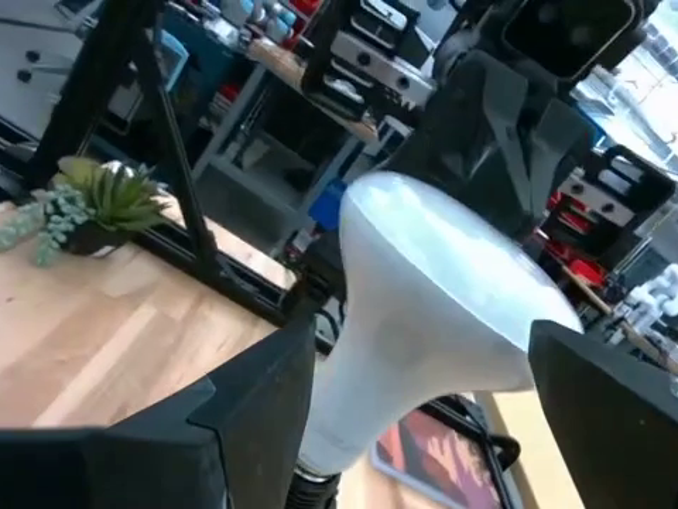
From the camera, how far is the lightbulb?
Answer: Roughly 117 mm.
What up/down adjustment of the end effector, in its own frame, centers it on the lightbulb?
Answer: 6 mm up.
